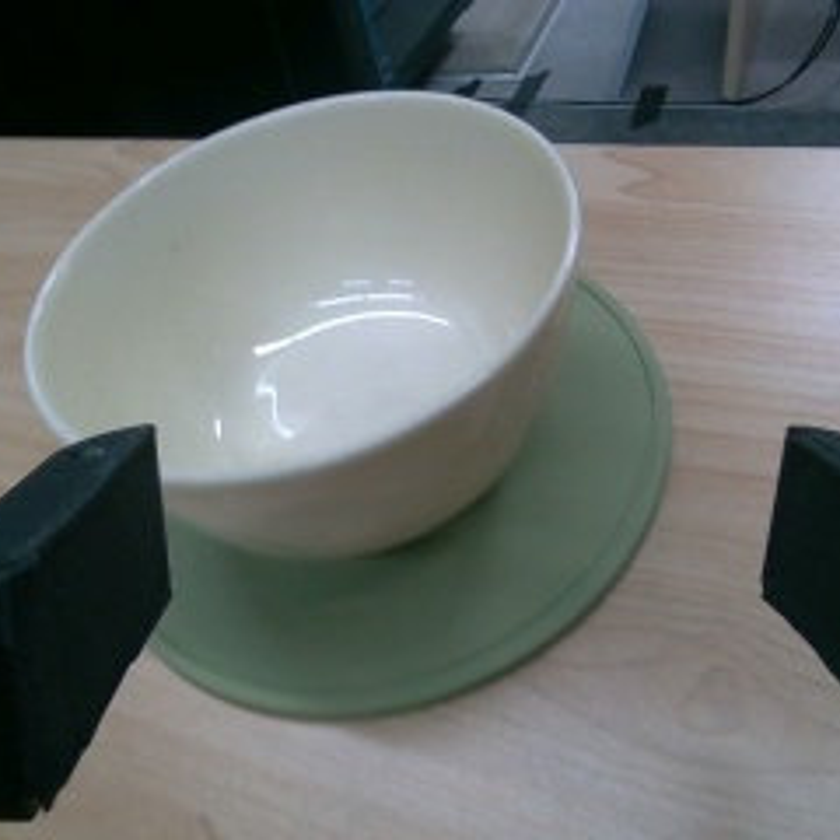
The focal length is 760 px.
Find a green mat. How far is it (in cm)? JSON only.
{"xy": [488, 579], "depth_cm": 17.5}
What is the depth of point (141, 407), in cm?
19.1
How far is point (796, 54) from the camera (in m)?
1.401
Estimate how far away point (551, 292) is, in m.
0.139
